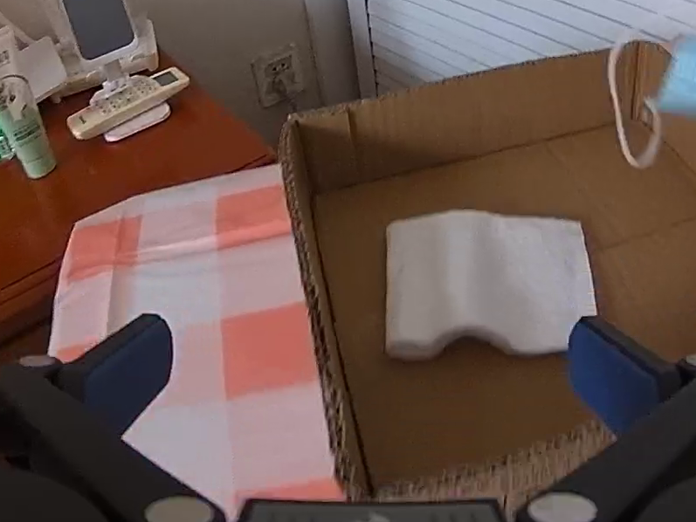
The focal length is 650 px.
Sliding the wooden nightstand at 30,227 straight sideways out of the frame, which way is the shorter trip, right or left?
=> left
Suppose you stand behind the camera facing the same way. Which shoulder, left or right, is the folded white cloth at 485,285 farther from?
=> left
